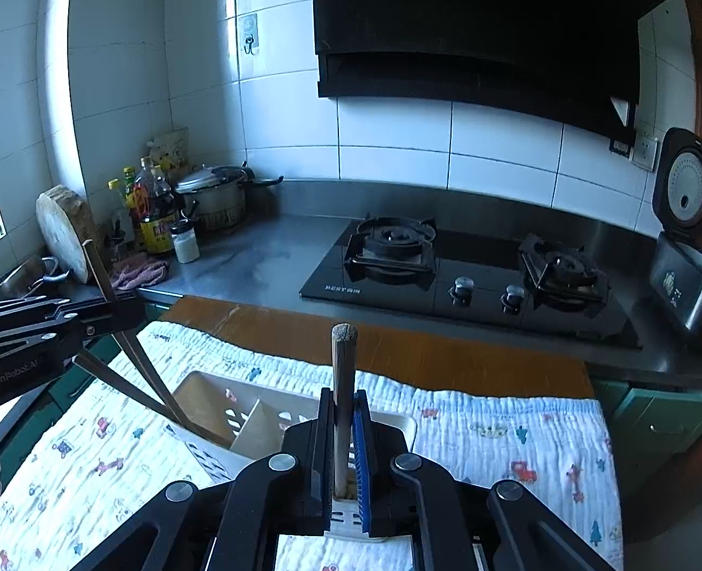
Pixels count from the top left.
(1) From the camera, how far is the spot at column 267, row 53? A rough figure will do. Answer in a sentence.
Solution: The estimated depth of the spot at column 267, row 53 from the camera is 83 centimeters.
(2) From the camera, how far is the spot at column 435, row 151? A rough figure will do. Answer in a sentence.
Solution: The estimated depth of the spot at column 435, row 151 from the camera is 88 centimeters.
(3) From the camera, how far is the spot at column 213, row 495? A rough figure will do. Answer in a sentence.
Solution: The estimated depth of the spot at column 213, row 495 from the camera is 6 centimeters.
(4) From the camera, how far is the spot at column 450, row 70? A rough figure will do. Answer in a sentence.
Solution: The estimated depth of the spot at column 450, row 70 from the camera is 70 centimeters.
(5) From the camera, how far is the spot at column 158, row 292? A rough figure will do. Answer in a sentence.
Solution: The estimated depth of the spot at column 158, row 292 from the camera is 69 centimeters.
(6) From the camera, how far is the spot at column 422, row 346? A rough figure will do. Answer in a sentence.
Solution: The estimated depth of the spot at column 422, row 346 from the camera is 51 centimeters.
